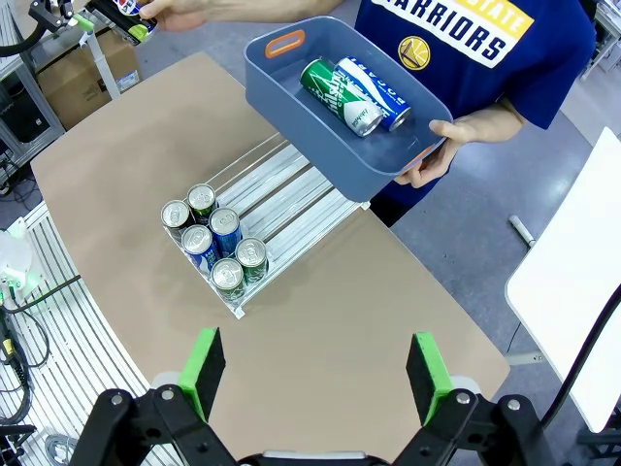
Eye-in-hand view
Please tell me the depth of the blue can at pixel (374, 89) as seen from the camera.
approximately 18.8 inches

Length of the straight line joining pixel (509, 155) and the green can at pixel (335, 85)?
approximately 84.7 inches

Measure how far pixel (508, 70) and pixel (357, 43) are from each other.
approximately 10.2 inches

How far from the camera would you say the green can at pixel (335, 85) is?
approximately 18.6 inches

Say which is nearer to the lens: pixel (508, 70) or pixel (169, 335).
pixel (508, 70)

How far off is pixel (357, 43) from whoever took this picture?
approximately 19.3 inches

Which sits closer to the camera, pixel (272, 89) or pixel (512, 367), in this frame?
pixel (272, 89)

